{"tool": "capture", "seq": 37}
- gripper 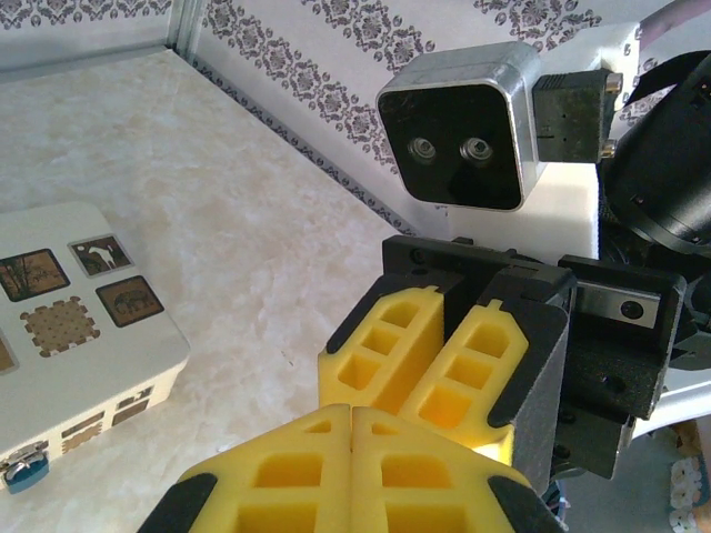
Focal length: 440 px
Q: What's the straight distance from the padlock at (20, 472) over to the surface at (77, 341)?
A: Approx. 90 millimetres.
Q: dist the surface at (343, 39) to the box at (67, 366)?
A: Approx. 588 millimetres.
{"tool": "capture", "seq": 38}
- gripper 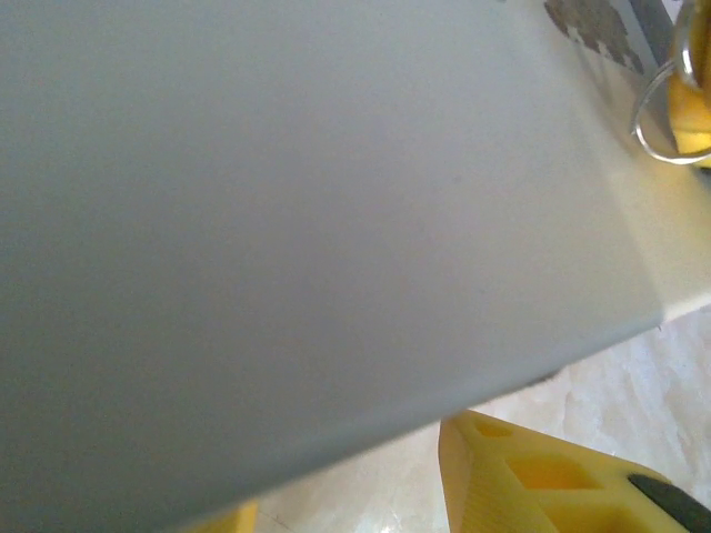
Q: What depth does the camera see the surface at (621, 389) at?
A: Approx. 203 millimetres.
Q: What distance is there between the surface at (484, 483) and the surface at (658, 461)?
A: Approx. 188 millimetres.
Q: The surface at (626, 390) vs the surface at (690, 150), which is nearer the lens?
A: The surface at (690, 150).
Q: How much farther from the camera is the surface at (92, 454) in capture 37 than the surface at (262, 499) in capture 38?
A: 245 millimetres.
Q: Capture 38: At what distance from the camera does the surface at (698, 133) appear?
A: Approx. 62 millimetres.
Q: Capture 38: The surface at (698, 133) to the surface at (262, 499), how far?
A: Approx. 108 millimetres.
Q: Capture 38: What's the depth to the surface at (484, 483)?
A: Approx. 66 millimetres.
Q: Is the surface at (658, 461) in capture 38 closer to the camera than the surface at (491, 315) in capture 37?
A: No.
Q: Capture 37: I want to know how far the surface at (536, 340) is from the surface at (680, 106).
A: Approx. 120 millimetres.
